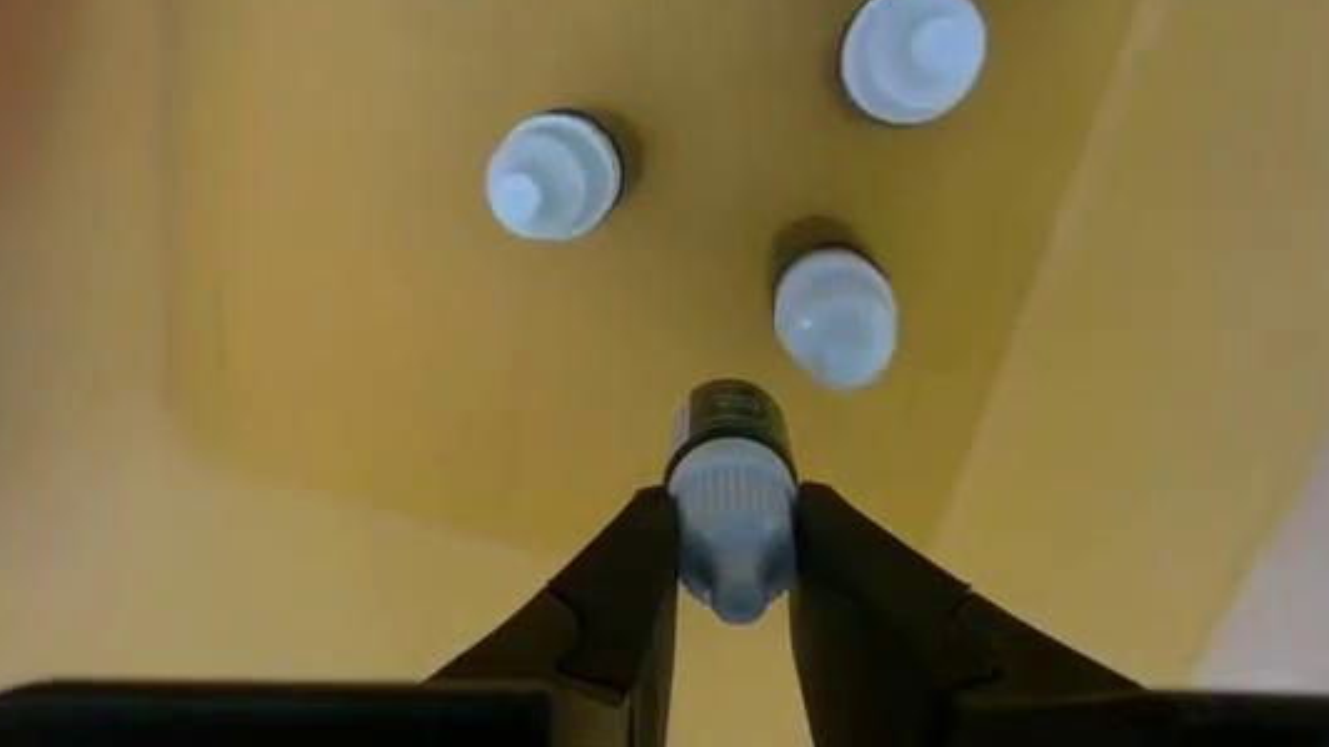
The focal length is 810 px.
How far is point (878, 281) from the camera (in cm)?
11.1
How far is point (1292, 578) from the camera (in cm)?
15.9
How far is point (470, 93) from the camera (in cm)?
14.4
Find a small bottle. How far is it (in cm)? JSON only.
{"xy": [555, 171], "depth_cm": 10.5}
